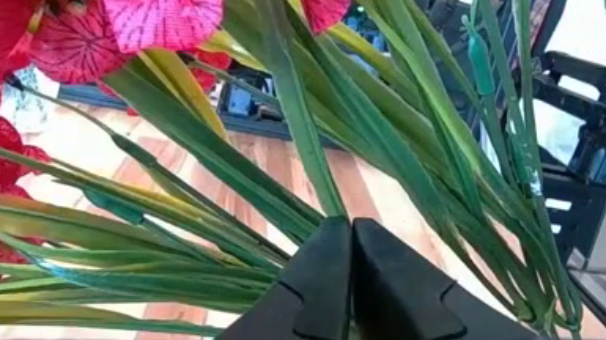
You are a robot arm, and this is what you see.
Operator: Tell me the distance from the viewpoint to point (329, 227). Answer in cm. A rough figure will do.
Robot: 10
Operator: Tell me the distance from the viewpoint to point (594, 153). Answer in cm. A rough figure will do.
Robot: 85
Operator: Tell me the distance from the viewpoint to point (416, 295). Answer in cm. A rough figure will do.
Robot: 7
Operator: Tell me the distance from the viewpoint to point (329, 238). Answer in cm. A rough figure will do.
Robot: 9
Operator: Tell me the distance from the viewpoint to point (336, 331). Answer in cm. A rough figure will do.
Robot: 6
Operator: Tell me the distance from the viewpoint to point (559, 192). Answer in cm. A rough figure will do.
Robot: 85
